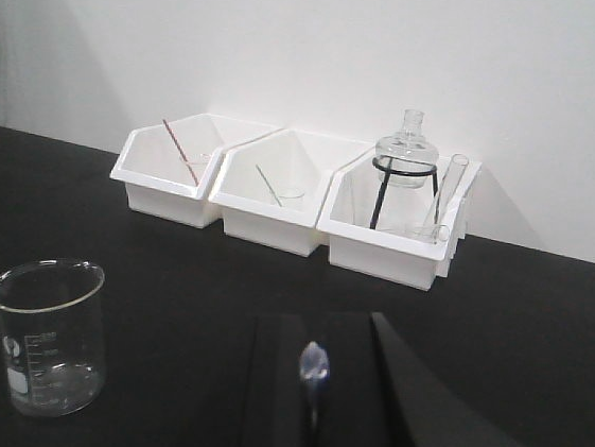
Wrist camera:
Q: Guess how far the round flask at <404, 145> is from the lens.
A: 64.1 cm.
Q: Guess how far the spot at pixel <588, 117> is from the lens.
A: 68.3 cm.
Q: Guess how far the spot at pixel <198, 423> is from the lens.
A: 40.5 cm.
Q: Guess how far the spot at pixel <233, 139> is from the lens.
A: 89.9 cm.
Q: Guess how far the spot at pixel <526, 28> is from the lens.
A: 67.9 cm.
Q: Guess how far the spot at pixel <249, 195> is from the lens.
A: 75.3 cm.
